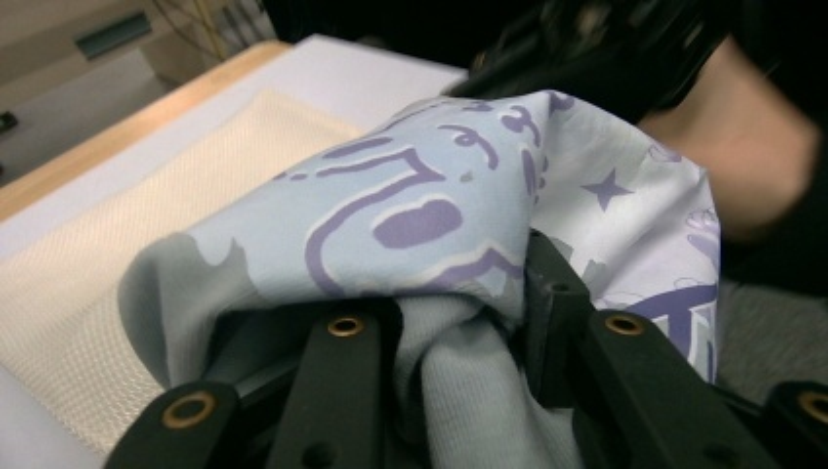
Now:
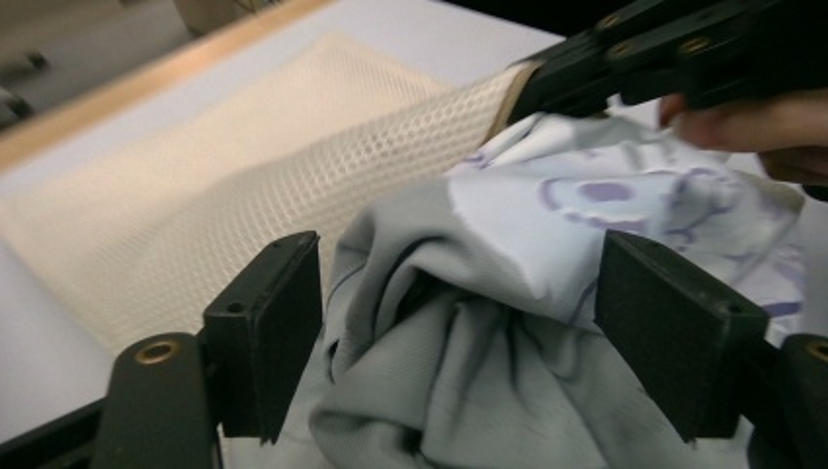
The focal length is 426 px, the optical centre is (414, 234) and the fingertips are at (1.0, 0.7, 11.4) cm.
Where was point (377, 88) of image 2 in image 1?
[309, 140]
